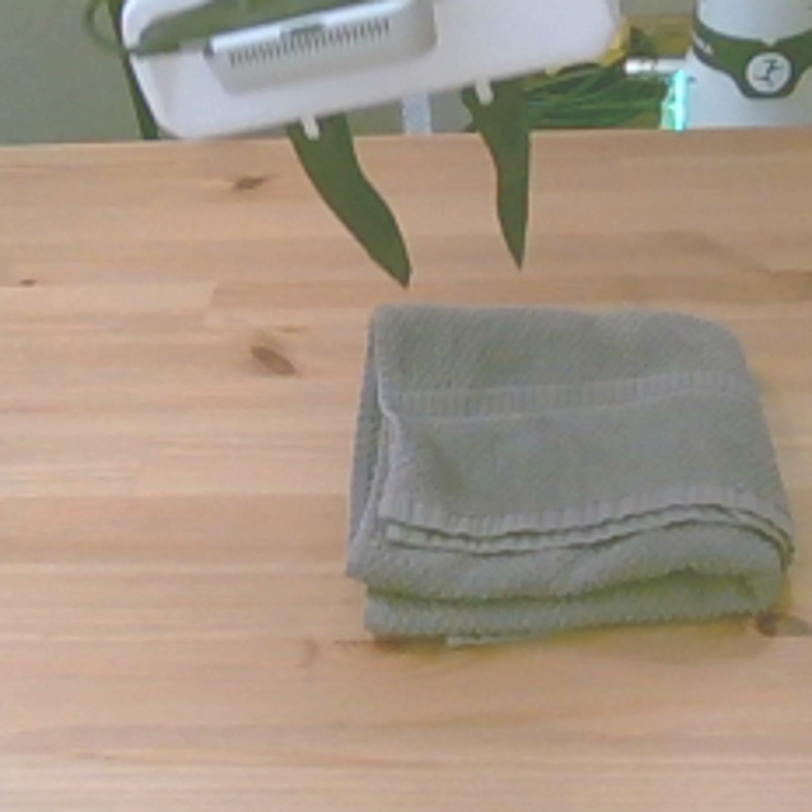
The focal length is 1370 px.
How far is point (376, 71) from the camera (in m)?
0.56
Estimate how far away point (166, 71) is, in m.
0.57
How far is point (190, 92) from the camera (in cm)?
57.8
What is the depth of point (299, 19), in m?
0.55
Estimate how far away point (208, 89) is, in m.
0.58
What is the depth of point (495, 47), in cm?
55.3
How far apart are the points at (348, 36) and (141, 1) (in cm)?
8.3
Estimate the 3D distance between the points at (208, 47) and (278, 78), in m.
0.03
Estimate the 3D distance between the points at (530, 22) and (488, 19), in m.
0.02
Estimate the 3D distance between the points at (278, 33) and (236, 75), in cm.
2.9
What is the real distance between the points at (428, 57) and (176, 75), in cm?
10.8
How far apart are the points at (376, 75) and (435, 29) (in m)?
0.03
